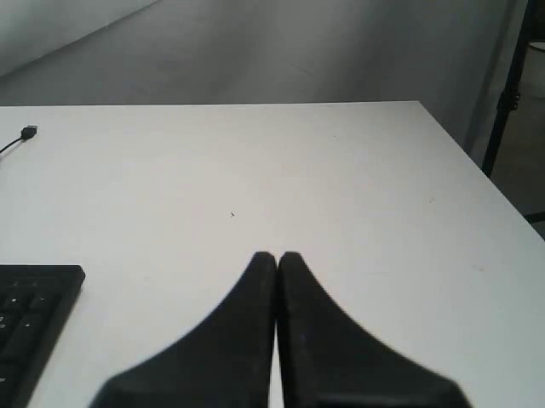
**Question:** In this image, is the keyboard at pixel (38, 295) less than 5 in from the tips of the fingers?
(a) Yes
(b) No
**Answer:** b

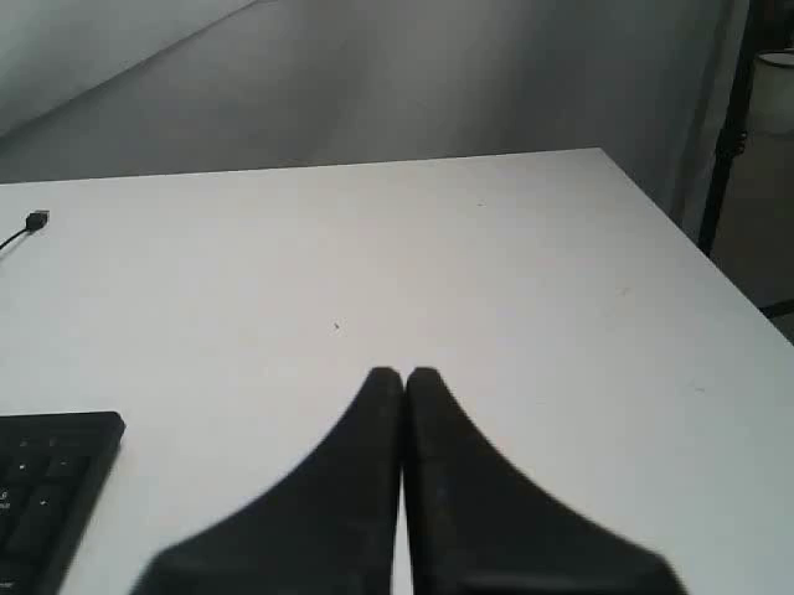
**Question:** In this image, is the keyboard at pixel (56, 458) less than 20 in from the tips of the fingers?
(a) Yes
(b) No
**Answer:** a

